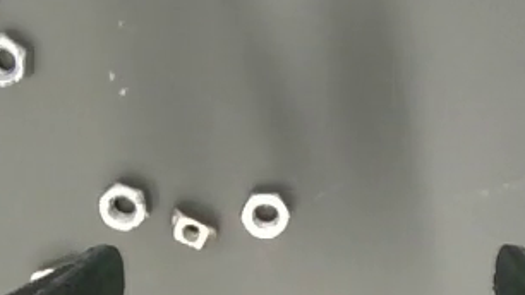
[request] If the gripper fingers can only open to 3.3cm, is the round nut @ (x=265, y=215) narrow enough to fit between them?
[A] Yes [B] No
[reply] [A]
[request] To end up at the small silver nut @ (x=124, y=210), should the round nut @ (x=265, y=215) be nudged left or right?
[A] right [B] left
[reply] [B]
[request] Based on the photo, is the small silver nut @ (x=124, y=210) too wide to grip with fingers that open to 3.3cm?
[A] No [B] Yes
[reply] [A]
